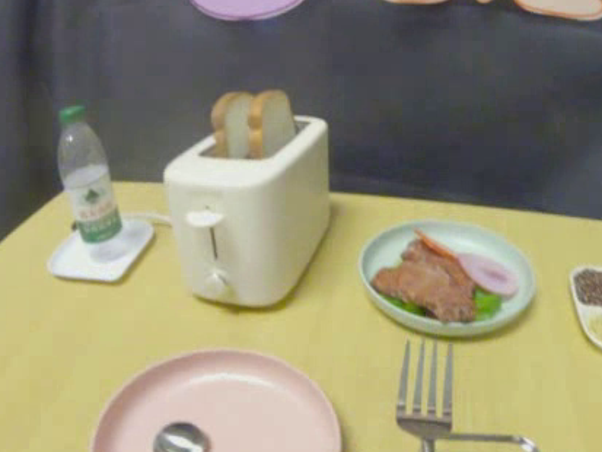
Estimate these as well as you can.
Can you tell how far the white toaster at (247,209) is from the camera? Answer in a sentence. The estimated depth of the white toaster at (247,209) from the camera is 17.5in.
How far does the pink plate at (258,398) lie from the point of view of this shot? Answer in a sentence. The distance between the lens and the pink plate at (258,398) is 15.6in.
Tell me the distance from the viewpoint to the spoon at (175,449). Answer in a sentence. The scene depth at the spoon at (175,449) is 13.4in.
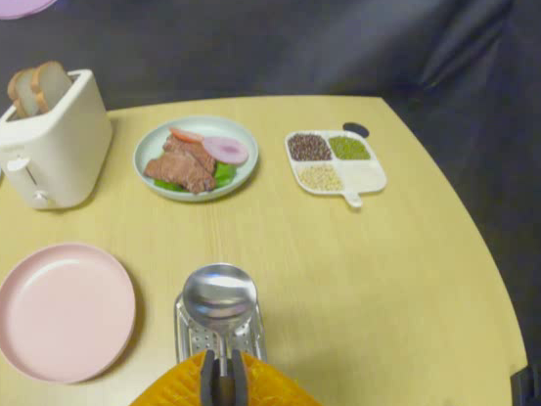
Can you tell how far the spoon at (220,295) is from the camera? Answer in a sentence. The estimated depth of the spoon at (220,295) from the camera is 6.1in.
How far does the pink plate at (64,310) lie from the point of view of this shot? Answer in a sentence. The distance between the lens and the pink plate at (64,310) is 12.7in.
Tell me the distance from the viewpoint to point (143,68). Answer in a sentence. The scene depth at point (143,68) is 24.9in.
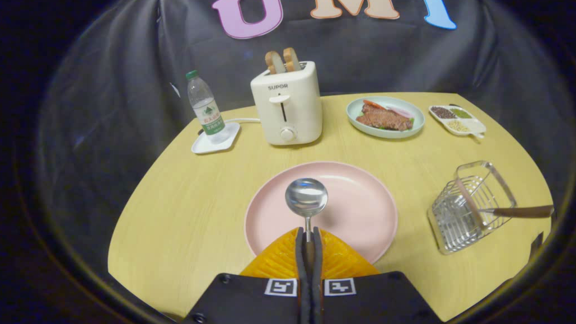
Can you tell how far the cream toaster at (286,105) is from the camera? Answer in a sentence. The estimated depth of the cream toaster at (286,105) from the camera is 13.2in.
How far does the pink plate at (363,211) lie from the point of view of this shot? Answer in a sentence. The distance between the lens and the pink plate at (363,211) is 9.4in.
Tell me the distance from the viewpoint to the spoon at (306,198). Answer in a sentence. The scene depth at the spoon at (306,198) is 6.3in.
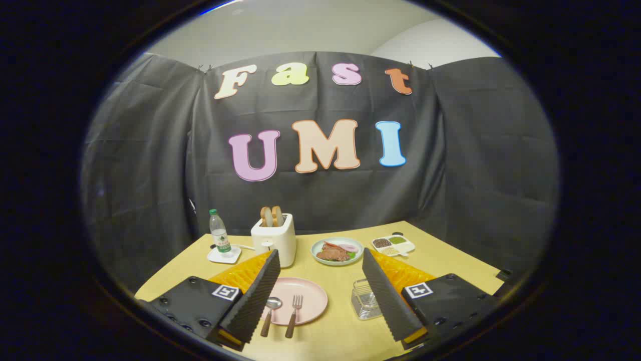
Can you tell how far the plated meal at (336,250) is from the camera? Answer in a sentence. The estimated depth of the plated meal at (336,250) from the camera is 22.0in.
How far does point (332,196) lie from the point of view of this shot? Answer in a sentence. The distance between the lens and point (332,196) is 34.4in.
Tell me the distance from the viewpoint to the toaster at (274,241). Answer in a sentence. The scene depth at the toaster at (274,241) is 18.7in.
